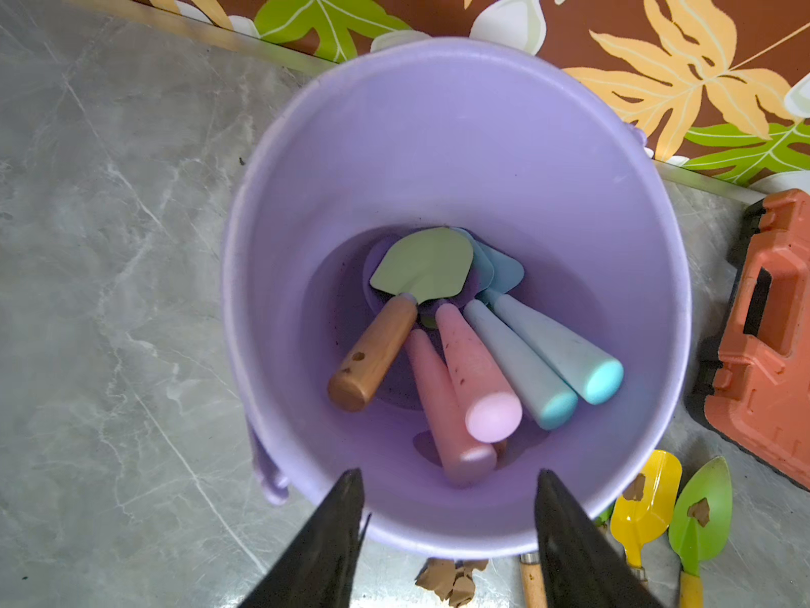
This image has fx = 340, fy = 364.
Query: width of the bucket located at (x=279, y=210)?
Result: around 20.3 cm
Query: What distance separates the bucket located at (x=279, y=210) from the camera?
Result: around 14.3 cm
